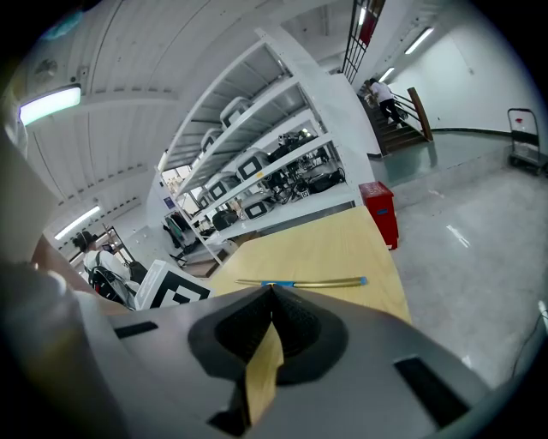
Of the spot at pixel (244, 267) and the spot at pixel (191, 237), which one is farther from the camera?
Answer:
the spot at pixel (191, 237)
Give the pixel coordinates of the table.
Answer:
(342, 249)
